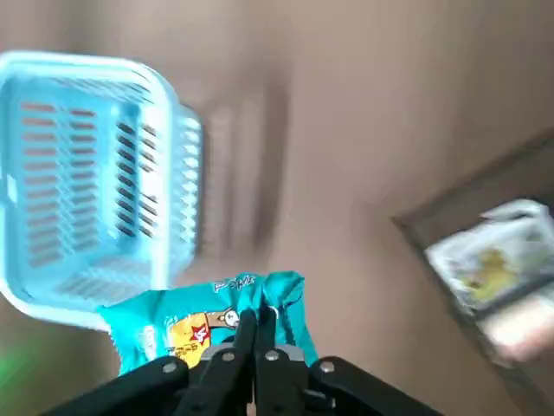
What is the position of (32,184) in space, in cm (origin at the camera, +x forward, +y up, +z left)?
(44.4, 3.4, 32.9)

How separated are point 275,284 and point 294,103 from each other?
1.340 feet

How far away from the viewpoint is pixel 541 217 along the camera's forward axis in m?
0.444

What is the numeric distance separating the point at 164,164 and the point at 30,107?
20.6cm

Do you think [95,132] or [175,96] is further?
[95,132]

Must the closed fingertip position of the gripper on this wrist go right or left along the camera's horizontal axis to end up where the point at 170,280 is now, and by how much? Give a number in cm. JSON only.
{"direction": "left", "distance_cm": 12.3}

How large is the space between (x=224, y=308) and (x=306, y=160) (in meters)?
0.398

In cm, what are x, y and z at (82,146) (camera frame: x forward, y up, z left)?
(51.7, 9.7, 30.4)

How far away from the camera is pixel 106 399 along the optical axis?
0.088 metres

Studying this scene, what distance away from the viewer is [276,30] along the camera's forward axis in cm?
49.9

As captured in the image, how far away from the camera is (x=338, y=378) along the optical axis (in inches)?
3.81

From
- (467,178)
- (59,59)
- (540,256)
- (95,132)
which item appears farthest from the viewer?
(95,132)

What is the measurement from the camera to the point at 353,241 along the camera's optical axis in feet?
1.778

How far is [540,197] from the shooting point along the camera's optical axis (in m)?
0.485

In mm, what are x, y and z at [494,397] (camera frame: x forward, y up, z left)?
(556, -314, -362)

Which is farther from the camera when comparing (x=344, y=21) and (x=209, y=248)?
(x=209, y=248)

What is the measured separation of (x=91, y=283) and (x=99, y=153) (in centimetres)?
21.0

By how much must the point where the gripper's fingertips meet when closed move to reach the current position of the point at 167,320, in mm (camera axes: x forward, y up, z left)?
(2, 2, 44)

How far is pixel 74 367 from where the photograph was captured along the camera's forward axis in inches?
26.40

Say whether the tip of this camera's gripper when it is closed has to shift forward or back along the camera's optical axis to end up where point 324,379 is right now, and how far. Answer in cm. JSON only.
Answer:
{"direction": "back", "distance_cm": 5.7}

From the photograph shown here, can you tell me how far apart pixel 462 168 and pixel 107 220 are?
1.922 feet

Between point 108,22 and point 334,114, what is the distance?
391 millimetres

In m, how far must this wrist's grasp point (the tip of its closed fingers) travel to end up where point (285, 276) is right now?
0.026

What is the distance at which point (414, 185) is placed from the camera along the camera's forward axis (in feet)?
1.680

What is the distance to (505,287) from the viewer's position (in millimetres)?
456

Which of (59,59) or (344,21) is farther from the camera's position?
(344,21)

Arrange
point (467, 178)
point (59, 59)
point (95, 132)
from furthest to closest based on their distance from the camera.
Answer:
point (95, 132), point (467, 178), point (59, 59)
